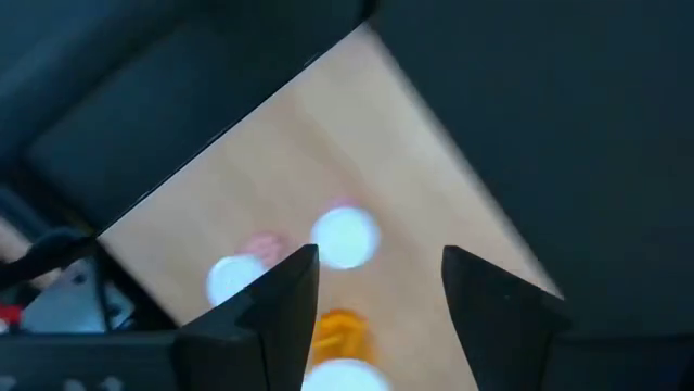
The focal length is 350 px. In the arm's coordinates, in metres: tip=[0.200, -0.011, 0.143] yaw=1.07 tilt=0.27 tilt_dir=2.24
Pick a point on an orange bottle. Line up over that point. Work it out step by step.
Orange bottle: at (342, 325)
Going straight down, the gripper lands at: (361, 230)
Gap right in the picture ≈ -0.005 m
Gap up in the picture ≈ -0.069 m
Picture right, in the arm's axes = (cos(yaw), sin(yaw)) = (cos(1.07), sin(1.07)) = (0.480, 0.877)
Picture up, in the arm's axes = (-sin(yaw), cos(yaw)) = (-0.877, 0.480)
Move = gap right × picture right + gap up × picture up = -0.005 × (0.480, 0.877) + (-0.069) × (-0.877, 0.480) = (0.058, -0.038) m
Goal = tip + move = (0.200, -0.011) + (0.058, -0.038) = (0.258, -0.049) m
Length of the move = √(0.058² + (-0.038)²) = 0.069 m
Lined up already (within 0.02 m)? 0.069 ≥ 0.02, so no
